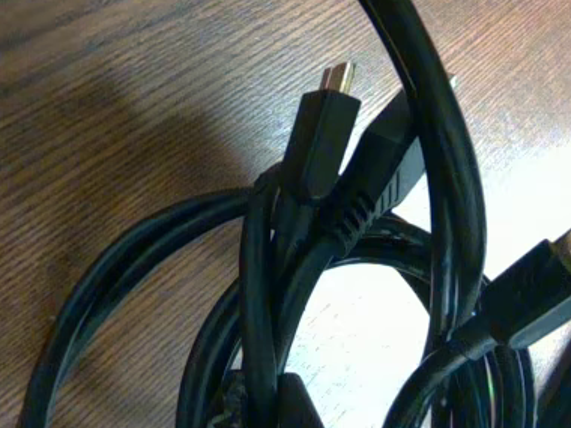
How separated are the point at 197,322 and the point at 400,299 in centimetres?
10.2

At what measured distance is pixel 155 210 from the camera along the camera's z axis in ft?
0.466

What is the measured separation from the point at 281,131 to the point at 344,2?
0.188 ft

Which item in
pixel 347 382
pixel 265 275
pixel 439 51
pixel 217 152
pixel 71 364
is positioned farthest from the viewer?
pixel 439 51

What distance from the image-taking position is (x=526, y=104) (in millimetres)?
276

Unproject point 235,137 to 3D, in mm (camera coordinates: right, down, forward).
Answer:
(-16, -25, 158)

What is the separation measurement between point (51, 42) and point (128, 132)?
0.029 meters

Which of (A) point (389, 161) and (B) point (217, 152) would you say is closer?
(A) point (389, 161)

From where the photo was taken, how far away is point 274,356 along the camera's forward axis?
0.089 meters

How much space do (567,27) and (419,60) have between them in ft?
0.902

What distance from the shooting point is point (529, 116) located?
0.918 feet

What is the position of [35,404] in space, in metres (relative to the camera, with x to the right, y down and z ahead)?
(-0.059, 0.045, 0.112)

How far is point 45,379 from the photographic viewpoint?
0.114 metres

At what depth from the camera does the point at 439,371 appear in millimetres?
105

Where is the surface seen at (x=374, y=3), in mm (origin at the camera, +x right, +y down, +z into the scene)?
(15, -35, 83)

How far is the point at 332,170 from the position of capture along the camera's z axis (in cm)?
9.6

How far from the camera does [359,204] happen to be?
3.92 inches

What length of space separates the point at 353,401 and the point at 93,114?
15.2 centimetres

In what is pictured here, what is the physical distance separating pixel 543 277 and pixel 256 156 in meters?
0.096

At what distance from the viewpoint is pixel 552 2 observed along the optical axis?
0.286 metres

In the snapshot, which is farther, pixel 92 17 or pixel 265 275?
pixel 92 17

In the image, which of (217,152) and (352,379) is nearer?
(217,152)

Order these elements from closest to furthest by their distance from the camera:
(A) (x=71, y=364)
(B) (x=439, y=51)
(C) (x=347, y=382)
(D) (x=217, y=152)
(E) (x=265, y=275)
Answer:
1. (E) (x=265, y=275)
2. (A) (x=71, y=364)
3. (D) (x=217, y=152)
4. (C) (x=347, y=382)
5. (B) (x=439, y=51)
